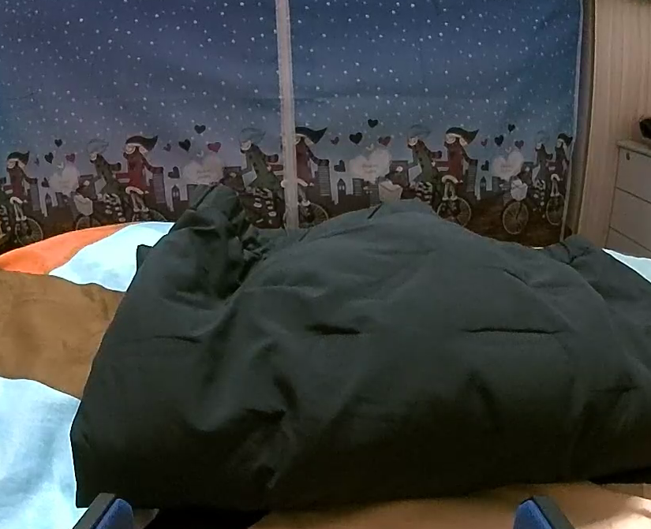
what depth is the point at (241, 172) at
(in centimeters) 106.9 centimeters
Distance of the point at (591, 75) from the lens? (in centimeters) 116.2 centimeters
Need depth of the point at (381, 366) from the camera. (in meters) 0.264 meters
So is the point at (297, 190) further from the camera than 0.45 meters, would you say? yes
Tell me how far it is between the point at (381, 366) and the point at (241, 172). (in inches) 34.5 inches
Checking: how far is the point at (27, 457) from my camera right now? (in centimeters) 28.6 centimeters
